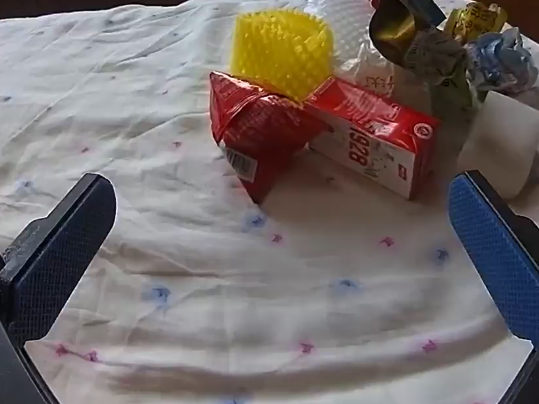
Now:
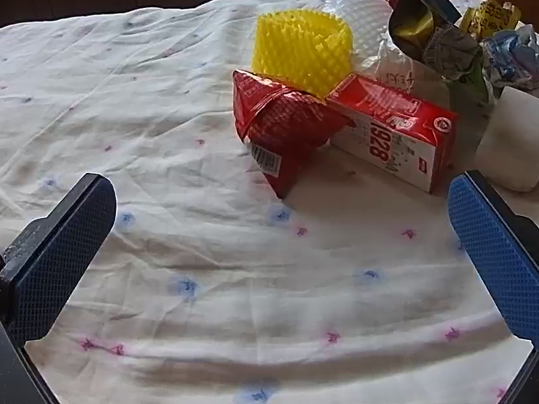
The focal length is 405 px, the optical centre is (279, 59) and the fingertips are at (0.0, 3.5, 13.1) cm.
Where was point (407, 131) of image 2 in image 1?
[386, 137]
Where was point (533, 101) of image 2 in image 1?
[517, 106]
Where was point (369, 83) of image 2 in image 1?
[348, 87]
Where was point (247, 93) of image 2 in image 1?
[223, 96]
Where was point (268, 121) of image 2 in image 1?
[244, 125]
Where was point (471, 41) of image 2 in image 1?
[455, 44]
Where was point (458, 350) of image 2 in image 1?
[435, 363]
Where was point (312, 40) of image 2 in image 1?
[291, 41]
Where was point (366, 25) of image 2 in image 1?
[348, 25]
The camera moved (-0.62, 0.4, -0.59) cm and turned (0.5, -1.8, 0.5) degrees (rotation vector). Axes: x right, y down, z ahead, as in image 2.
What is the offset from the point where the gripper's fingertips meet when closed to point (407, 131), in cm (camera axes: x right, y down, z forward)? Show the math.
Match in image 1: (386, 137)
Lens distortion: small
With the camera's turn undone = (386, 137) rotated by (-0.5, 1.8, -0.5) degrees = (401, 140)
Shift in y = 140 - 131 = 9 px, too small to triangulate
Depth by eye: about 22.4 cm
Right of the camera: about 7.4 cm
Down from the camera: about 4.2 cm
Offset = (right, down, depth) - fingertips = (7.4, 4.2, 22.4) - (0.0, 3.5, 13.1) = (7.4, 0.7, 9.3) cm
Would closing now pinch that exact spot? no
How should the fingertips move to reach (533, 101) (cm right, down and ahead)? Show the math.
Match in image 1: (517, 106)
Lens distortion: too large to triangulate
Depth by eye: about 25.8 cm
Right of the camera: about 19.0 cm
Down from the camera: about 3.1 cm
Offset = (right, down, depth) - fingertips = (19.0, 3.1, 25.8) - (0.0, 3.5, 13.1) = (19.0, -0.4, 12.7) cm
Would closing now pinch that exact spot? no
